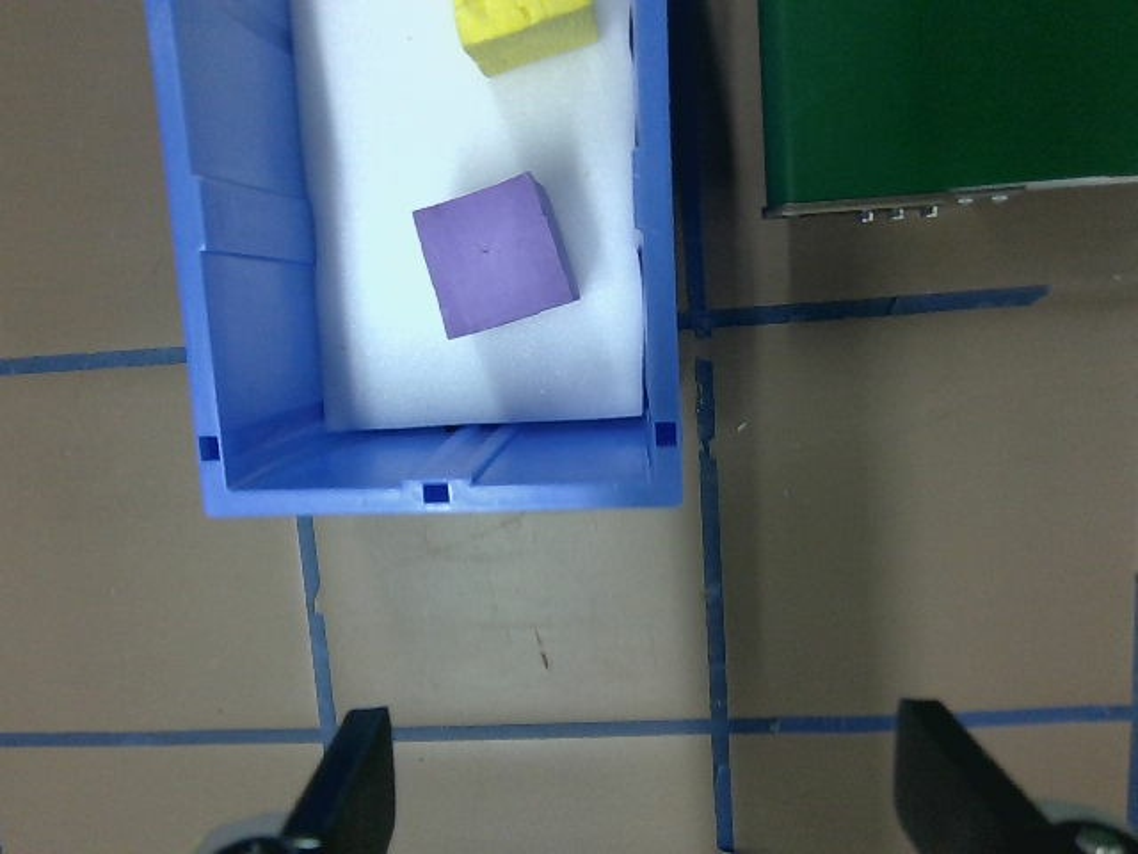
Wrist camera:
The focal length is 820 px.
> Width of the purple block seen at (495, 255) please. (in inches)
2.4 in.
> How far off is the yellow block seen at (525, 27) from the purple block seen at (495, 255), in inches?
3.8 in.
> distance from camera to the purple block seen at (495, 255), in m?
0.368 m.
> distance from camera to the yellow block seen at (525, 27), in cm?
35.3 cm.
